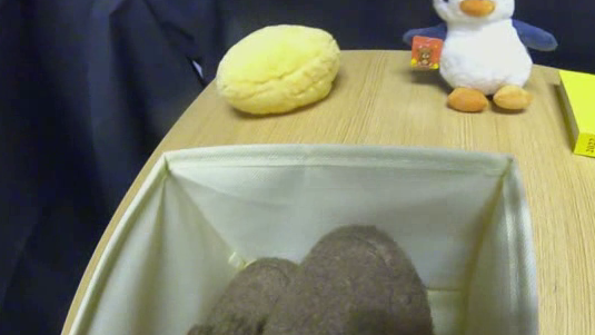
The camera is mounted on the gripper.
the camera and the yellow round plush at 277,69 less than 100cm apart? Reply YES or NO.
YES

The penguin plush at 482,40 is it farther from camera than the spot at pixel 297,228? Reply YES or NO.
YES

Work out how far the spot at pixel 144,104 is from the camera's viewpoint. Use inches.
33.7

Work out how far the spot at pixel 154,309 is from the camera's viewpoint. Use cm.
20.8

